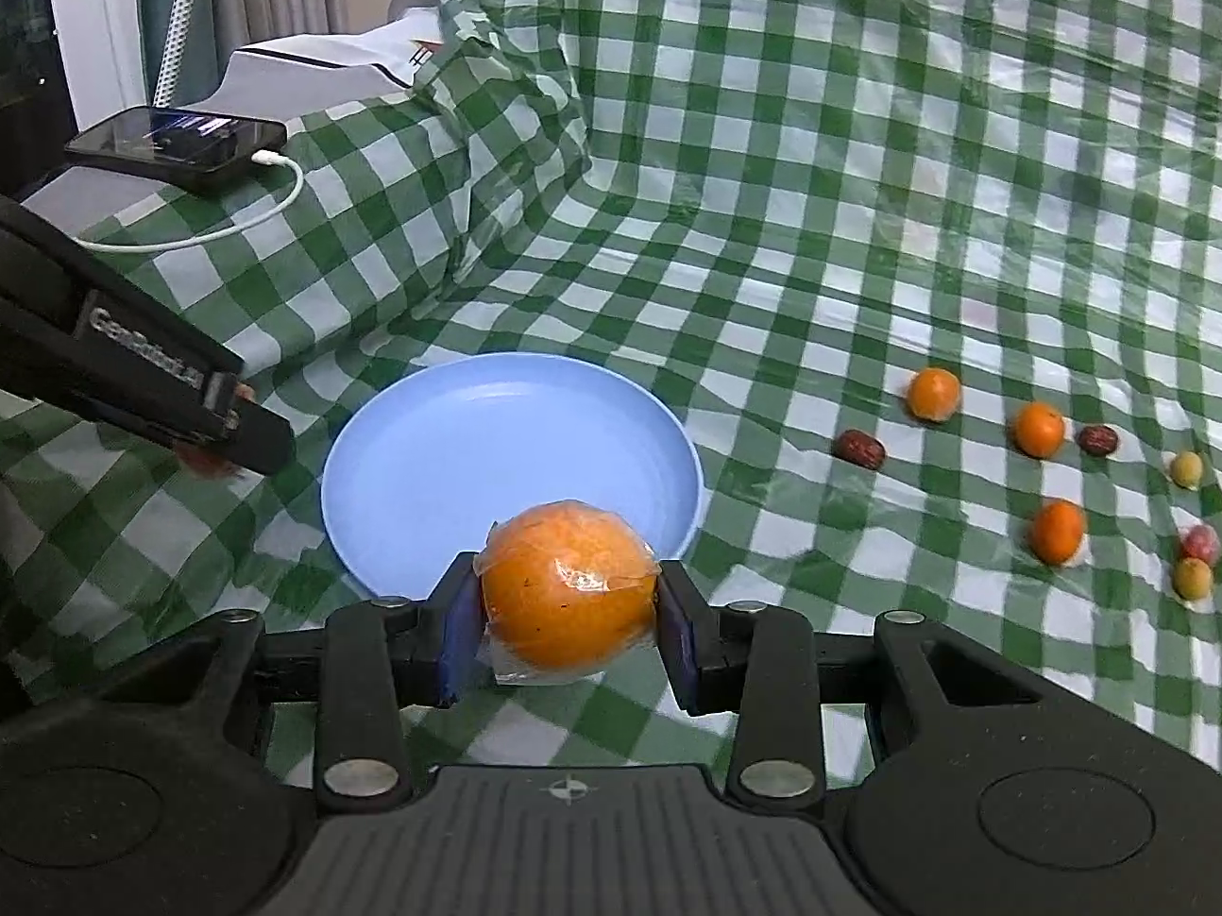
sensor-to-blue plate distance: 403 millimetres
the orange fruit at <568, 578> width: 33 millimetres
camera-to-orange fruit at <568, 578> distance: 124 millimetres
